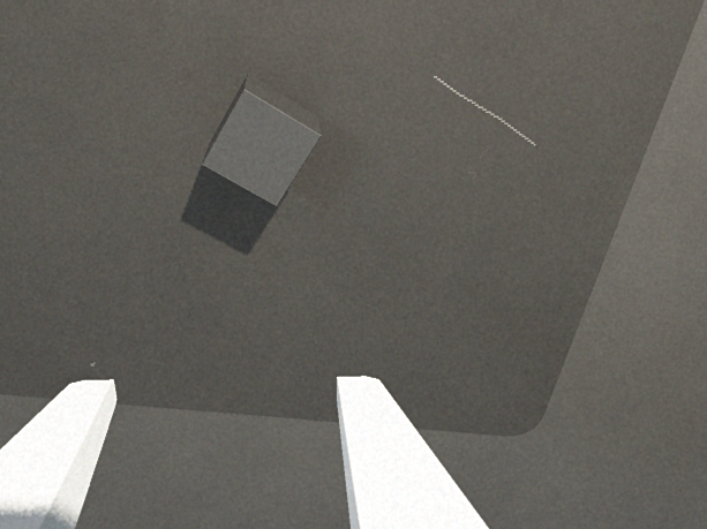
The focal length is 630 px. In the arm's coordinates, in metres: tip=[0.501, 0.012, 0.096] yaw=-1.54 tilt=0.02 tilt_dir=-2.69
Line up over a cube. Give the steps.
Cube: at (262, 141)
Spot straight below the gripper: (252, 164)
Error right in the image: about 0.004 m
Error up in the image: about 0.008 m
Image right, in the arm's axes = (cos(yaw), sin(yaw)) = (cos(-1.54), sin(-1.54)) = (0.031, -1.000)
Image up, in the arm's axes = (-sin(yaw), cos(yaw)) = (1.000, 0.031)
Move = error right * image right + error up * image up = 0.004 * (0.031, -1.000) + 0.008 * (1.000, 0.031) = (0.008, -0.004) m
Goal = tip + move = (0.501, 0.012) + (0.008, -0.004) = (0.509, 0.008) m
Length of the move = sqrt(0.008^2 + (-0.004)^2) = 0.009 m
Lined up already (within 0.02 m)? 0.009 < 0.02, so yes
